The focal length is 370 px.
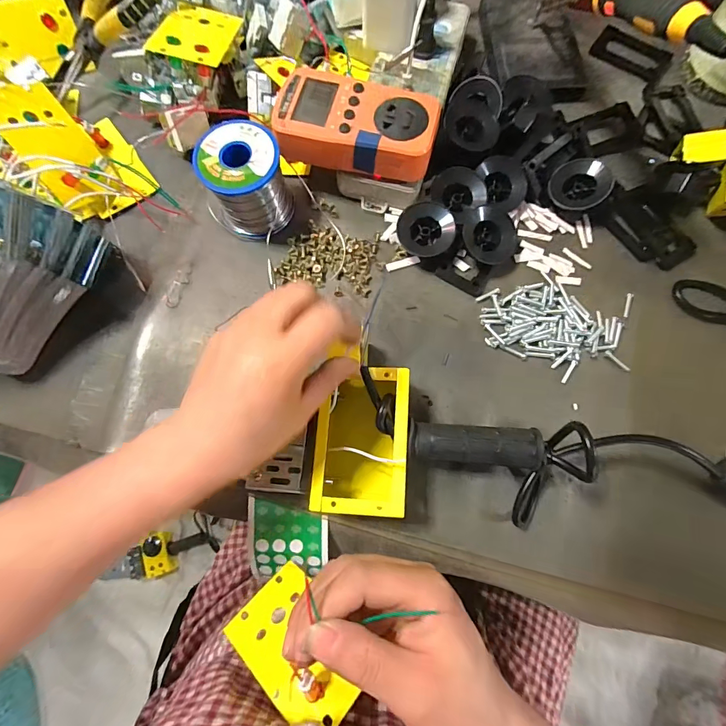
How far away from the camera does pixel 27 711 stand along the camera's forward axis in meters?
0.836

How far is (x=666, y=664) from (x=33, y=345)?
4.538ft

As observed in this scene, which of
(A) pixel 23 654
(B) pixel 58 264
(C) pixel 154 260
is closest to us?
(B) pixel 58 264

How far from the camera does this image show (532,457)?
0.792 feet

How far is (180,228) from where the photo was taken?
0.340 metres

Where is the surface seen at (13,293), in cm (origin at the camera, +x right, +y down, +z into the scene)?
(-24.9, -5.0, 26.4)

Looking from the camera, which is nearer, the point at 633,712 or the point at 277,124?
the point at 277,124

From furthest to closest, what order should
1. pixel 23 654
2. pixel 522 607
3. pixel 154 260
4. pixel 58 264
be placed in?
pixel 23 654
pixel 522 607
pixel 154 260
pixel 58 264

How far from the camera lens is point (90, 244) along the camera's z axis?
0.294 metres

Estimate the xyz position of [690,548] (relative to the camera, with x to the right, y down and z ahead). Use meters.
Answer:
(0.240, 0.136, 0.272)

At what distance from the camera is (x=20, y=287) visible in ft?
0.870

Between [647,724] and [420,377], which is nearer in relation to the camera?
[420,377]

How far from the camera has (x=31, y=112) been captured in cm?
30.2

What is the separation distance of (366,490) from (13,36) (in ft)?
1.765

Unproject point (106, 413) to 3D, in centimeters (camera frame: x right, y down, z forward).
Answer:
(-20.4, 4.0, 29.5)

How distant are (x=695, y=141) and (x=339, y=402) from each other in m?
0.371

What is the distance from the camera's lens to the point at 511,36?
1.242 feet

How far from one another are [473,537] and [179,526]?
93.3 cm

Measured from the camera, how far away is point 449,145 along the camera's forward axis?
12.48 inches

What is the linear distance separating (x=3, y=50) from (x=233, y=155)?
0.300m

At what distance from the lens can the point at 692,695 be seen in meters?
0.889

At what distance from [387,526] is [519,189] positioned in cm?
30.4

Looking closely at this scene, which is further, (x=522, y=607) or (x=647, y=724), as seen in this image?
(x=647, y=724)
